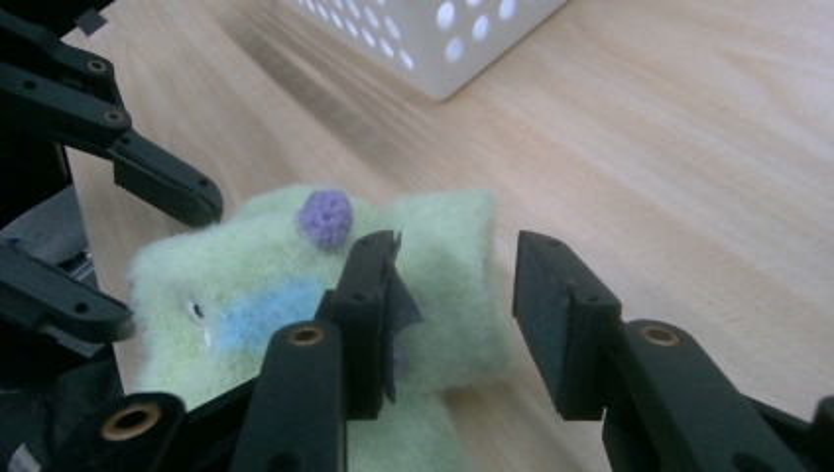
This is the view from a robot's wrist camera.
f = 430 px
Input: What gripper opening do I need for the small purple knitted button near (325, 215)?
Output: 1.2 cm.
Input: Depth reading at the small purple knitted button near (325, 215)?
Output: 9.5 cm.
